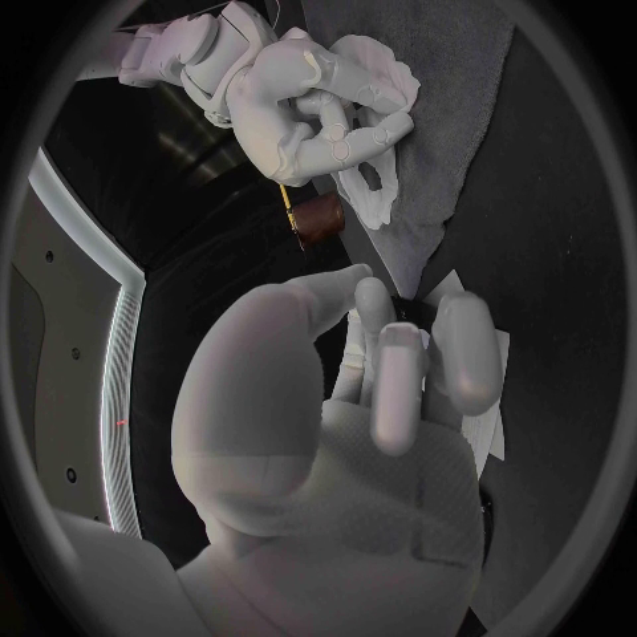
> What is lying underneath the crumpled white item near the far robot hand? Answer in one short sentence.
The crumpled white item is lying on a dark grey cloth.
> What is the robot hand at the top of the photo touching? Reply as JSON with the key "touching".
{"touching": "a crumpled white item that looks like thin cloth or paper"}
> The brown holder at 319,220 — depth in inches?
14.5
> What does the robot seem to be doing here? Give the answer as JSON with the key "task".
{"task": "handling a crumpled white item on a dark grey cloth"}
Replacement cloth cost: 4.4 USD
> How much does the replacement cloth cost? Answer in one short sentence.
The replacement cloth costs 4.4 USD.
